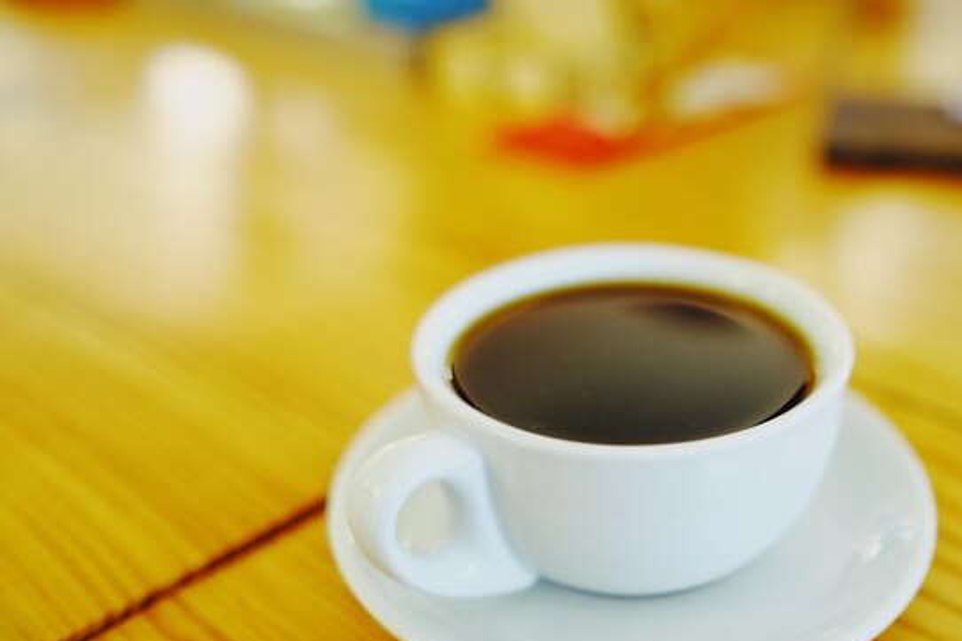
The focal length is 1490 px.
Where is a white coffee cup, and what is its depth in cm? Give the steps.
Location: (600, 482)
Opposite edges: (348, 517), (842, 389)
Size in pixels = sqrt((842 - 348)^2 + (517 - 389)^2) = 510 px
Real size ≈ 11.3 cm
Depth = focal length * real size / size in pixels = 1490 * 11.3 / 510 = 33.0 cm
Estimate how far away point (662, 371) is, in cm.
36.1
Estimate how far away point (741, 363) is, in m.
0.369
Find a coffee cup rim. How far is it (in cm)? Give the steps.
Location: (630, 270)
Opposite edges: (414, 334), (847, 327)
Size in pixels = sqrt((847 - 414)^2 + (334 - 327)^2) = 433 px
Real size ≈ 11.5 cm
Depth = focal length * real size / size in pixels = 1490 * 11.5 / 433 = 39.6 cm
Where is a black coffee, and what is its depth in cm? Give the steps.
Location: (630, 363)
Opposite edges: (453, 363), (812, 366)
Size in pixels = sqrt((812 - 453)^2 + (366 - 363)^2) = 359 px
Real size ≈ 8.8 cm
Depth = focal length * real size / size in pixels = 1490 * 8.8 / 359 = 36.5 cm
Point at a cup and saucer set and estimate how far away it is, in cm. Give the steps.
Location: (630, 515)
Opposite edges: (332, 505), (934, 521)
Size in pixels = sqrt((934 - 332)^2 + (521 - 505)^2) = 602 px
Real size ≈ 13.5 cm
Depth = focal length * real size / size in pixels = 1490 * 13.5 / 602 = 33.4 cm
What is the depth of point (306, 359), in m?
0.470
